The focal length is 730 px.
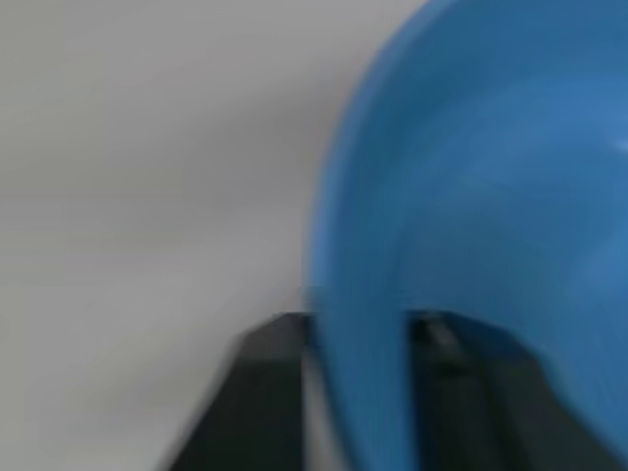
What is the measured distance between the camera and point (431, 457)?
0.075m

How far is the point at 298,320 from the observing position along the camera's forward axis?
88mm

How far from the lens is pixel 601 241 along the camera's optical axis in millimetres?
136

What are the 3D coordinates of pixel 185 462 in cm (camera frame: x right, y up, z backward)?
(-1.3, -2.2, -6.9)

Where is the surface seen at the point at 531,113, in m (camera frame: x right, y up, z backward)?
(0.039, 0.022, -0.131)

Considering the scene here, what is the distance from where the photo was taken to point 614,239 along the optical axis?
13.7 cm

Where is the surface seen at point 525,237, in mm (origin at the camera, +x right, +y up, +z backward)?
(38, 0, -133)

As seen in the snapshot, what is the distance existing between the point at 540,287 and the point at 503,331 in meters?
0.048

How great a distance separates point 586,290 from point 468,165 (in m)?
0.033

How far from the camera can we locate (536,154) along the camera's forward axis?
5.24 inches

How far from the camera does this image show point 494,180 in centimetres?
13.1

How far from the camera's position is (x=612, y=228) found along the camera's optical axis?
0.137 meters

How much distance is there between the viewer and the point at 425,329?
0.088 metres

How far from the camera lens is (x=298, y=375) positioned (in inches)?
3.11

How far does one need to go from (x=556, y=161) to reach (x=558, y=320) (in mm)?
29

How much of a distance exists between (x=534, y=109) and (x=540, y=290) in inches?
1.29
